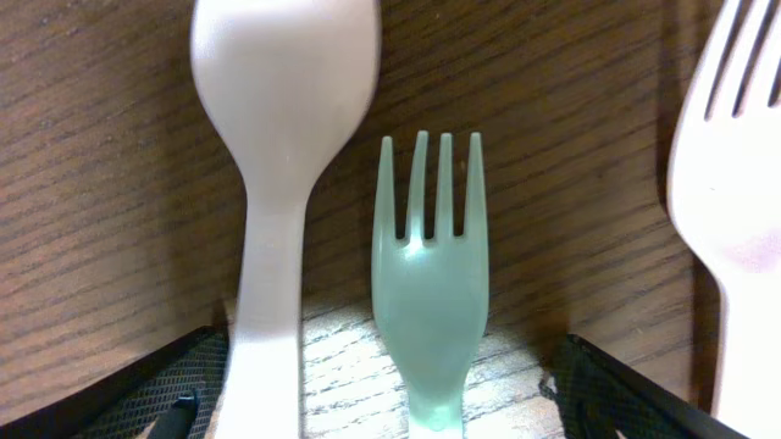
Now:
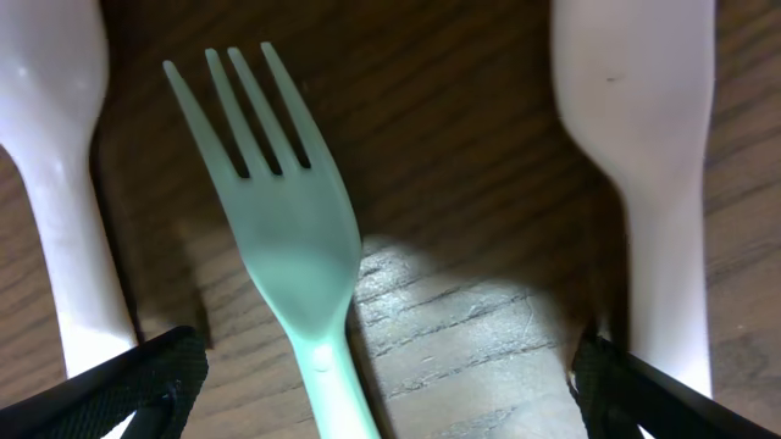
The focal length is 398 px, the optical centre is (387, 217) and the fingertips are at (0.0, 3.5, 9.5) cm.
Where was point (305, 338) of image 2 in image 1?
[424, 397]
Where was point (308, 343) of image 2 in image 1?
[426, 402]
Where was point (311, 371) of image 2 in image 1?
[425, 431]
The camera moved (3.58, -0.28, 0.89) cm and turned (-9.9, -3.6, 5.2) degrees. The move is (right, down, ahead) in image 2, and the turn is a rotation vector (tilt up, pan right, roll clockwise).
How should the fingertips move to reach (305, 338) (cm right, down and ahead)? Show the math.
Match in image 1: (424, 397)
Lens distortion: small
Without the rotation = (424, 397) rotated by (9.9, 3.6, -5.2) degrees = (459, 316)
Disparity in x = 459 - 305 = 154 px
Pixels from centre = 459 - 387 = 72 px
Depth = (focal length * move right - pixels from centre * move ahead) / disparity = (398 * 3.58 - 72 * 0.89) / 154 = (1424.84 - 64.08) / 154 = 1360.76 / 154 = 8.8 cm
Right of the camera = (x - centre x) * depth / focal length = (305 - 387) * 8.8 / 398 = -1.8 cm
Down from the camera = (y - centre y) * depth / focal length = (338 - 217) * 8.8 / 398 = 2.7 cm
From the fingertips = (right, down, depth) - fingertips = (-1.8, 2.7, 8.8) - (0.0, 3.5, 9.5) = (-1.8, -0.8, -0.7) cm
Between the fingers? yes
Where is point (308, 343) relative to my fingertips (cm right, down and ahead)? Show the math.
Match in image 1: (426, 402)
Lens distortion: small
Without the rotation = (426, 402) rotated by (9.9, 3.6, -5.2) degrees = (461, 320)
Disparity in x = 461 - 308 = 153 px
Pixels from centre = 461 - 387 = 74 px
Depth = (focal length * move right - pixels from centre * move ahead) / disparity = (398 * 3.58 - 74 * 0.89) / 153 = (1424.84 - 65.86) / 153 = 1358.98 / 153 = 8.9 cm
Right of the camera = (x - centre x) * depth / focal length = (308 - 387) * 8.9 / 398 = -1.8 cm
Down from the camera = (y - centre y) * depth / focal length = (343 - 217) * 8.9 / 398 = 2.8 cm
From the fingertips = (right, down, depth) - fingertips = (-1.8, 2.8, 8.9) - (0.0, 3.5, 9.5) = (-1.8, -0.7, -0.6) cm
Between the fingers? yes
